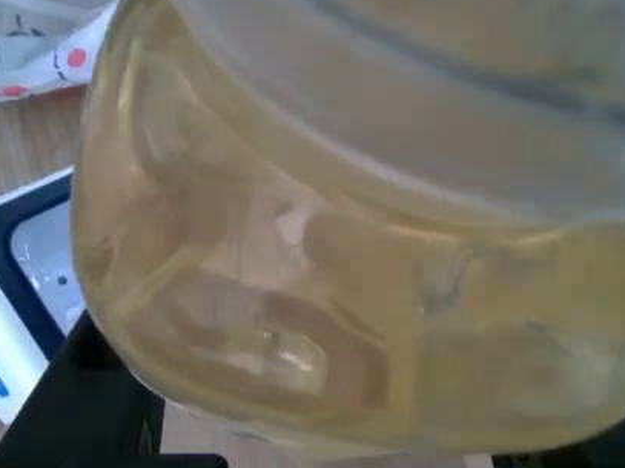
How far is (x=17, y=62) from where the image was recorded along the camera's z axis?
11.07 inches

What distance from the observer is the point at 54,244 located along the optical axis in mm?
218

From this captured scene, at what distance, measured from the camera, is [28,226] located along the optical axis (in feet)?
0.695

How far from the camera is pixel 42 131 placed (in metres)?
0.290

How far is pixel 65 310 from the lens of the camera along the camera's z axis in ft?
0.700

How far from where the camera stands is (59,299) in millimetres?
213
